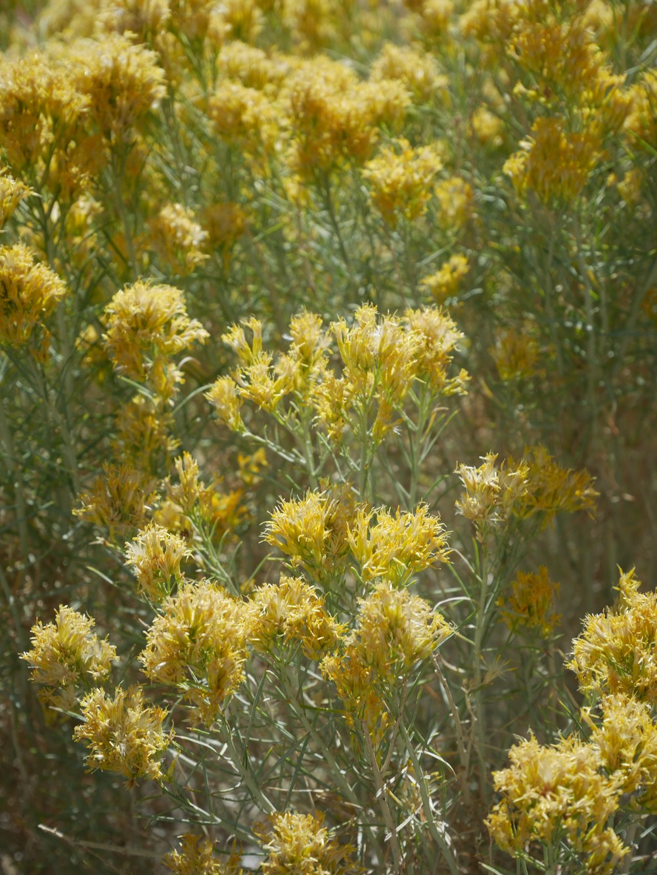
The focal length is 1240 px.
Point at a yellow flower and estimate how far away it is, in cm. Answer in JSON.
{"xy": [198, 647], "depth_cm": 39.8}
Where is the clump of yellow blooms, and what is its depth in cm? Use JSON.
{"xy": [358, 380], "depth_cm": 44.4}
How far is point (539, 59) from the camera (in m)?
0.53
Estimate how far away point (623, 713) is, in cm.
38.6
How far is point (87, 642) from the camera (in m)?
0.43
